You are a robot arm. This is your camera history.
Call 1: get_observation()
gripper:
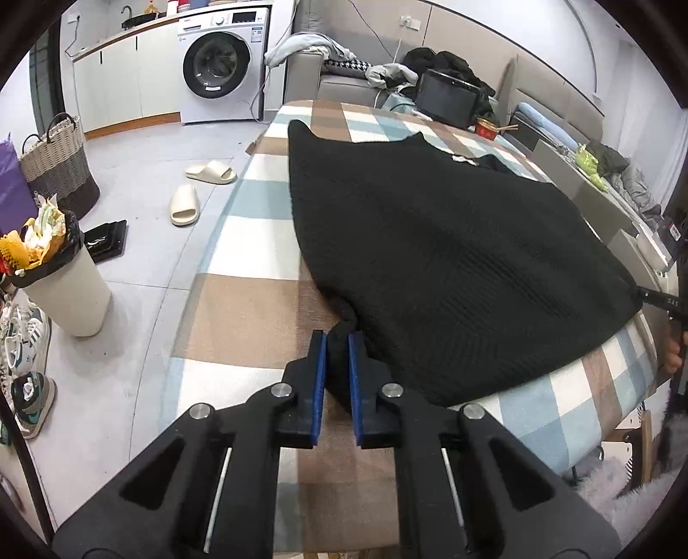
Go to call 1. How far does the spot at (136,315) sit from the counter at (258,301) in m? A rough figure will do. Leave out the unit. 0.77
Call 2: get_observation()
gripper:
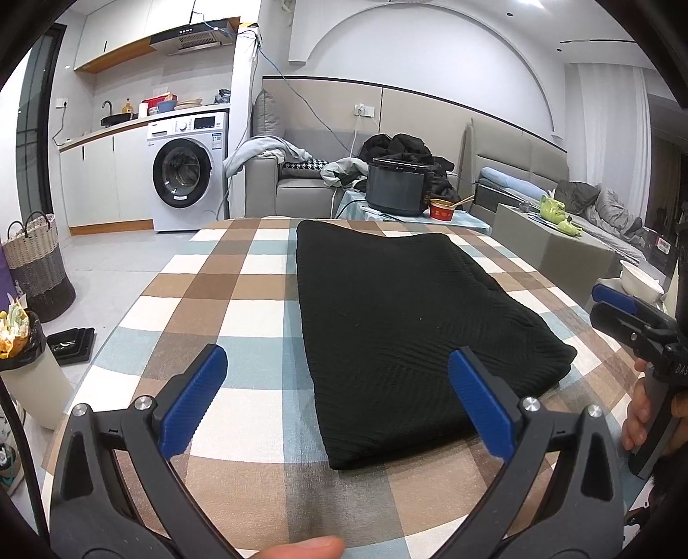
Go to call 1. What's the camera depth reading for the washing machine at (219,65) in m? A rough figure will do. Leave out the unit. 1.38
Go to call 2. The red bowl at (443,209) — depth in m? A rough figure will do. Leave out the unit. 1.13
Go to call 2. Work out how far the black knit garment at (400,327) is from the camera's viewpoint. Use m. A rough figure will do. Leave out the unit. 0.27
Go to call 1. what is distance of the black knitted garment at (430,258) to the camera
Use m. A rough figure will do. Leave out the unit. 0.22
